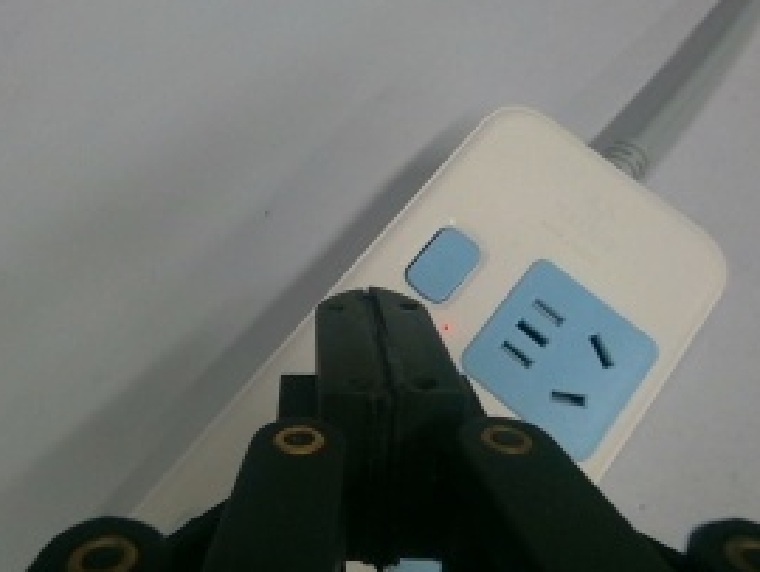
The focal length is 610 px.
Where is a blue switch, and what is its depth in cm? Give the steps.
Pixel: (440, 269)
Edges: (423, 248), (462, 281)
Apparent span = √((462 − 423)² + (281 − 248)²) = 51 px
Physical span ≈ 1.2 cm
Depth = focal length × physical span / apparent span = 610 × 1.2 / 51 = 14.4 cm
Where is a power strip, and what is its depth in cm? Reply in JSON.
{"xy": [564, 274], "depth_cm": 14.4}
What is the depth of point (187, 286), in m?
0.169
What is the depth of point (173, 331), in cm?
16.6
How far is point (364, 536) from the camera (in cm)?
8.0
